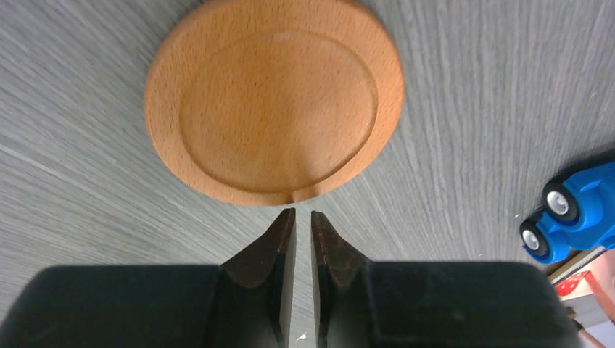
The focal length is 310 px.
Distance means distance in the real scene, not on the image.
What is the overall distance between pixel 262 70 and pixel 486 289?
0.273 ft

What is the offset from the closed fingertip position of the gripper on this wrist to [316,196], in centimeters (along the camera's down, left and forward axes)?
(-0.7, -0.8, 0.8)

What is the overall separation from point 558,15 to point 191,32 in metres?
0.126

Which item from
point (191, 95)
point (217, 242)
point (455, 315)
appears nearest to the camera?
point (455, 315)

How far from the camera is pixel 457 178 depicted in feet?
0.568

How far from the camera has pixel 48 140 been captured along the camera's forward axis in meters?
0.103

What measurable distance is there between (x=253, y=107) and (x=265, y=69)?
0.55 inches

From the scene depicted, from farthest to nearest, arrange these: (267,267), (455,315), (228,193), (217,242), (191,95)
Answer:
(217,242), (228,193), (191,95), (267,267), (455,315)

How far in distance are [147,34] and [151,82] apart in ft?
0.043

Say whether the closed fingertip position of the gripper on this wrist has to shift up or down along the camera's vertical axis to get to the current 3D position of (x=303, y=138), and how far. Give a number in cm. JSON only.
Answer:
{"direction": "up", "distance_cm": 3.2}

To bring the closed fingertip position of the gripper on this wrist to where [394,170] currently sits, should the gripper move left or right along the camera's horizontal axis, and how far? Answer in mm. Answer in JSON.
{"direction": "right", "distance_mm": 47}

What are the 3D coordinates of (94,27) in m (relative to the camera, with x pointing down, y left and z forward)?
(-0.039, 0.057, 0.083)

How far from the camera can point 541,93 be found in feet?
0.454

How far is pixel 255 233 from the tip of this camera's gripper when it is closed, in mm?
34

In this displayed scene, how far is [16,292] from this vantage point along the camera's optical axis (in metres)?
0.160

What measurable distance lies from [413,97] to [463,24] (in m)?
0.030

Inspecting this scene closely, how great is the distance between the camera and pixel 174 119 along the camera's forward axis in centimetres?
10.0

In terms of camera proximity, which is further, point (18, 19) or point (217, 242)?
point (217, 242)

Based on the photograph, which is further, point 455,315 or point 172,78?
point 172,78

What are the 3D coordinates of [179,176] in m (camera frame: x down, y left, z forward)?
(0.001, 0.048, 0.117)

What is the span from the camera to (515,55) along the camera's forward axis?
0.120 meters

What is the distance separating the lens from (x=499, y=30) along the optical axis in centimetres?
11.1

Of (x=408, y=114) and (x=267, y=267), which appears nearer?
(x=267, y=267)

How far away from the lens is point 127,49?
8.8cm

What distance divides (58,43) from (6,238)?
9.9 centimetres

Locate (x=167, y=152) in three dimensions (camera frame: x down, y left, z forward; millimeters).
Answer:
(-8, 49, 108)

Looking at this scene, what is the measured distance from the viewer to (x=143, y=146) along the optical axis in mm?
113
